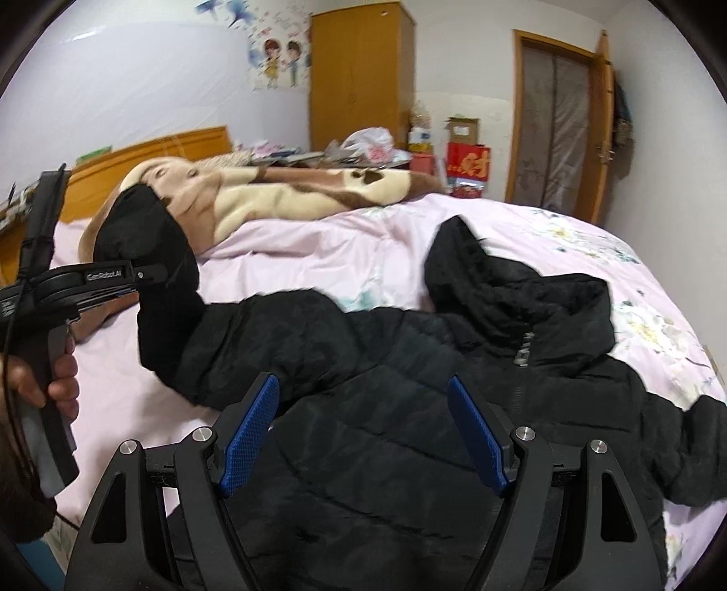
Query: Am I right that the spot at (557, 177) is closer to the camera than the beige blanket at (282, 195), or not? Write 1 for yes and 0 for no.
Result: 0
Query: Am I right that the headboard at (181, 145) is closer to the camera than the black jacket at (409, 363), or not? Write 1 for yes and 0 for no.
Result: 0
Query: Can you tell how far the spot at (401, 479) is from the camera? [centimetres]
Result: 20.0 centimetres.
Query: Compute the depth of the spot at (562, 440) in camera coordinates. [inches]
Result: 8.2 inches or so.
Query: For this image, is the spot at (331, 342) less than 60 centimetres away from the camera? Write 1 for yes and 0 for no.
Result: 1
